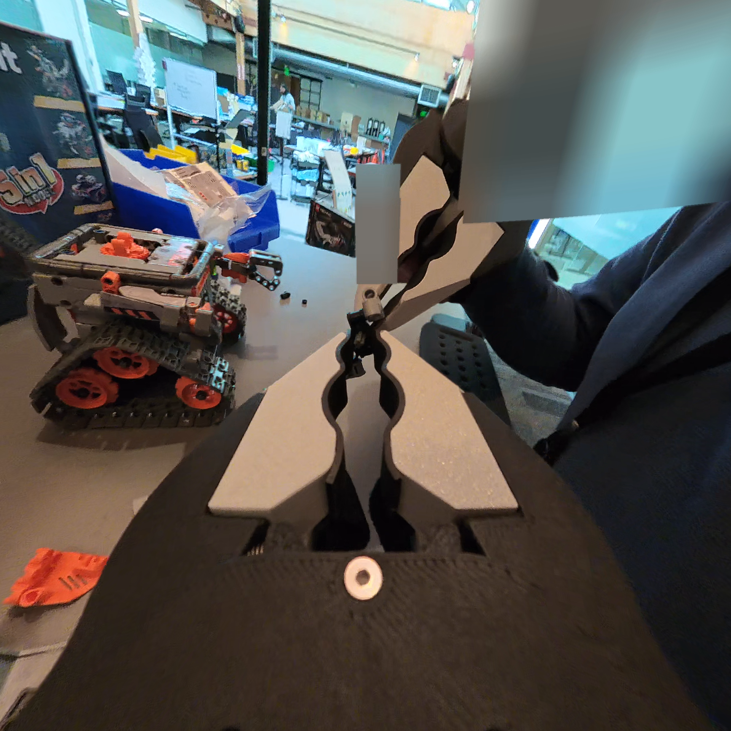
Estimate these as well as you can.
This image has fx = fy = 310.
[INFO] the surface at column 243, row 346 / the surface at column 497, row 291 distance: 275 millimetres.
[INFO] the surface at column 364, row 435 depth (from camera): 288 millimetres.
[INFO] the surface at column 667, row 364 depth from viewpoint: 191 millimetres.
[INFO] distance from camera to the surface at column 165, row 67: 4518 millimetres.
[INFO] farther item, the surface at column 243, row 346 vs the surface at column 182, row 400: The surface at column 243, row 346.
[INFO] estimated 3D distance, the surface at column 165, row 67 to the surface at column 364, row 435: 6816 millimetres.
[INFO] the surface at column 96, row 521 z-depth: 189 millimetres.
[INFO] Distance (the surface at column 96, row 521, the surface at column 182, row 400): 93 millimetres.
